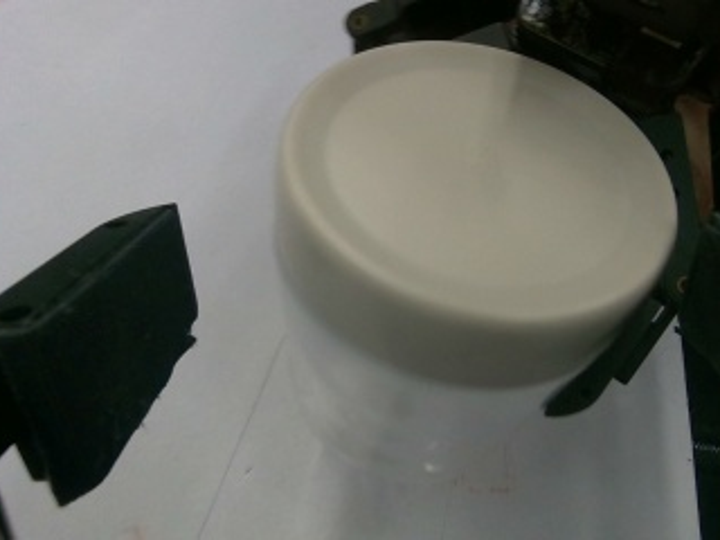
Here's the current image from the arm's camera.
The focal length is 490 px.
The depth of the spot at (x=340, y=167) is 10.7 cm.
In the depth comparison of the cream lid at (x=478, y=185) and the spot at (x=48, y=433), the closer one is the spot at (x=48, y=433).
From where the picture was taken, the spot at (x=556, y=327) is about 9.1 cm away.
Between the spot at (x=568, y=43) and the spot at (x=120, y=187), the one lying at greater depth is the spot at (x=120, y=187).
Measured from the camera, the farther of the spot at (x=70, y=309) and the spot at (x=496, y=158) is the spot at (x=496, y=158).
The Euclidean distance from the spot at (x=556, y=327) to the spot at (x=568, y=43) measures 8.4 cm.
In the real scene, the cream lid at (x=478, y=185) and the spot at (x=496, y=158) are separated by 1.0 cm, point to point.
